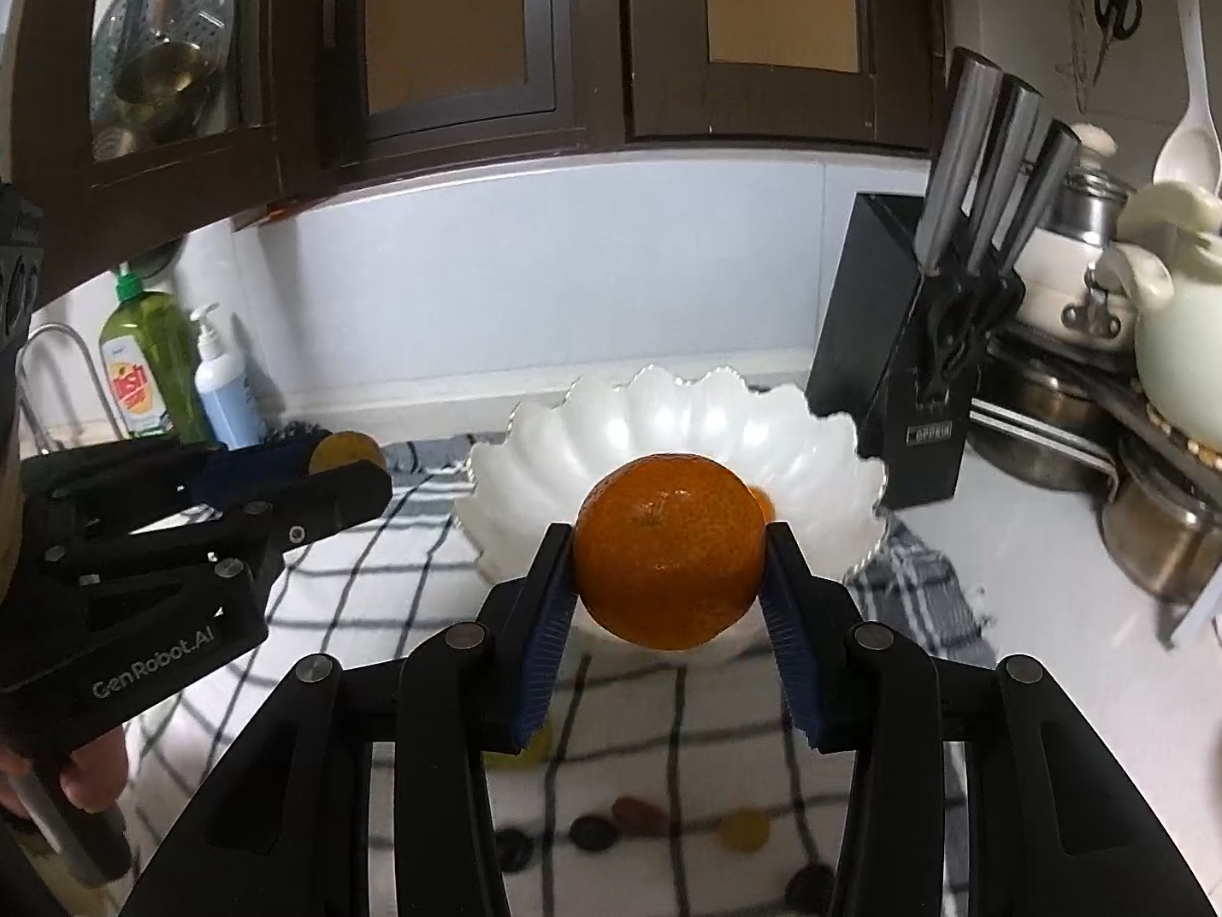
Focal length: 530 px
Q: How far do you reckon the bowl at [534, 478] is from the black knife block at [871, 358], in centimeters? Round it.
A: Roughly 27 centimeters in a straight line.
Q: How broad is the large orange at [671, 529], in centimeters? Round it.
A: The large orange at [671, 529]: about 4 centimeters.
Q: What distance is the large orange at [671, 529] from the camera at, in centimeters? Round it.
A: I'd say 10 centimeters.
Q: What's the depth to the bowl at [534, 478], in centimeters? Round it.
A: I'd say 40 centimeters.
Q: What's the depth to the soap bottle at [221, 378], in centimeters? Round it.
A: Estimated at 39 centimeters.
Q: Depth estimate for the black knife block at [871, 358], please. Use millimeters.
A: Its depth is about 361 millimeters.
